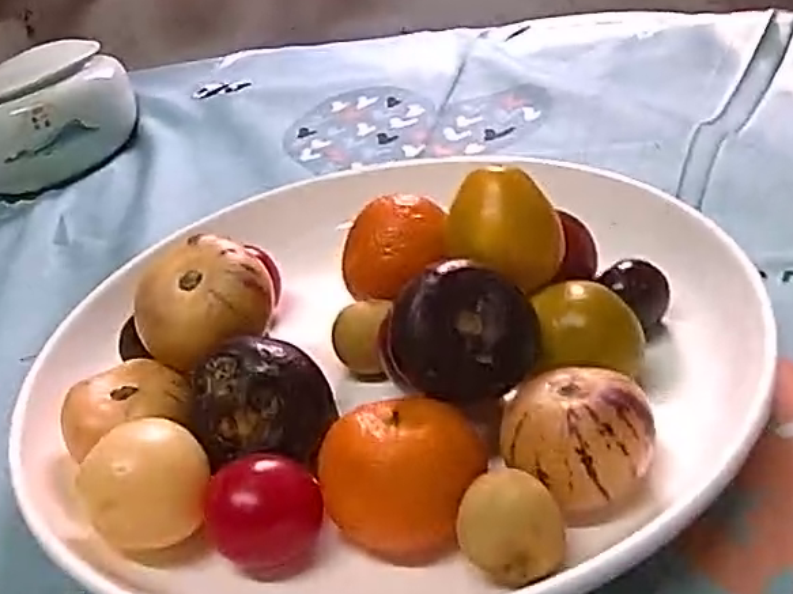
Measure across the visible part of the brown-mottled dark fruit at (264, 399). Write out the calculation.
Physical size ≈ 4.4 cm
Opposite edges: (191, 402), (334, 398)
Size in pixels = sqrt((334 - 191)^2 + (402 - 398)^2) = 143 px
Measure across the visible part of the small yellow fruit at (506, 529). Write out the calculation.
Physical size ≈ 2.6 cm
Opposite edges: (462, 551), (557, 504)
Size in pixels = sqrt((557 - 462)^2 + (551 - 504)^2) = 106 px
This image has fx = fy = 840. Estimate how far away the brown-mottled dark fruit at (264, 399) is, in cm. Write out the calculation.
Depth = focal length * physical size / size in pixels = 840 * 4.4 / 143 = 25.8 cm
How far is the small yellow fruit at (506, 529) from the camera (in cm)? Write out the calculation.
Depth = focal length * physical size / size in pixels = 840 * 2.6 / 106 = 20.6 cm
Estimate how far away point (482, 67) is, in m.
0.55
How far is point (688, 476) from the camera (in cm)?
22.3
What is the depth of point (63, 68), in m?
0.51
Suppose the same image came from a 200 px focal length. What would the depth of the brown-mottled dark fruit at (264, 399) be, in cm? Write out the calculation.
Depth = focal length * physical size / size in pixels = 200 * 4.4 / 143 = 6.2 cm
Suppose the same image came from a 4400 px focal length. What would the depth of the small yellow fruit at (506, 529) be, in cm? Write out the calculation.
Depth = focal length * physical size / size in pixels = 4400 * 2.6 / 106 = 107.9 cm
